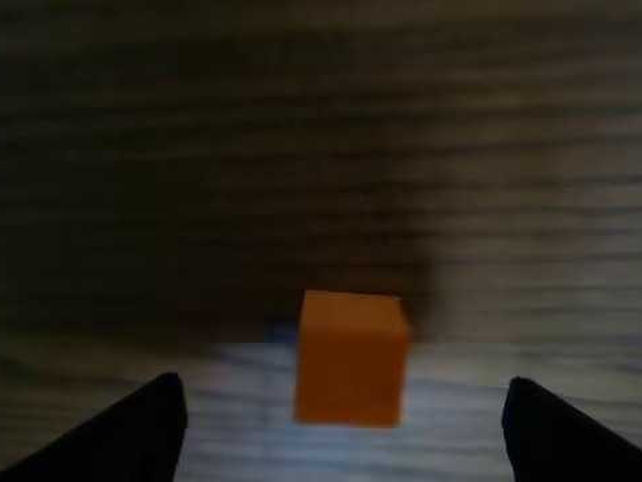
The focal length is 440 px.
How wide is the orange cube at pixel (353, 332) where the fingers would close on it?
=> 0.026 m
